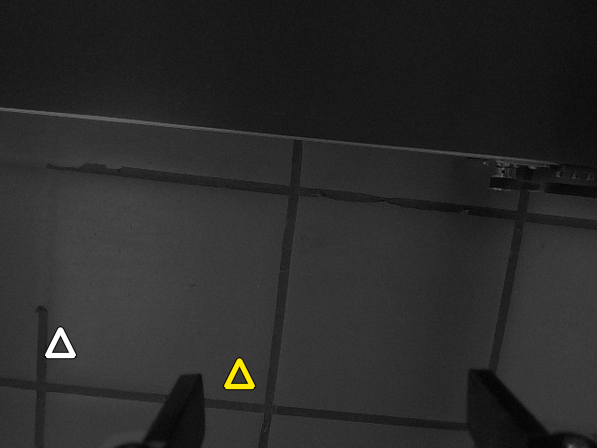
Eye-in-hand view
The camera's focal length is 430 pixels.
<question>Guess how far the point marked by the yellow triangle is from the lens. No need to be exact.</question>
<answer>roughly 46 cm</answer>
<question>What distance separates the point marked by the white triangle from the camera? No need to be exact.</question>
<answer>roughly 45 cm</answer>
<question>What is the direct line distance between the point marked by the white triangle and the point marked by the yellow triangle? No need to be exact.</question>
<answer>roughly 19 cm</answer>
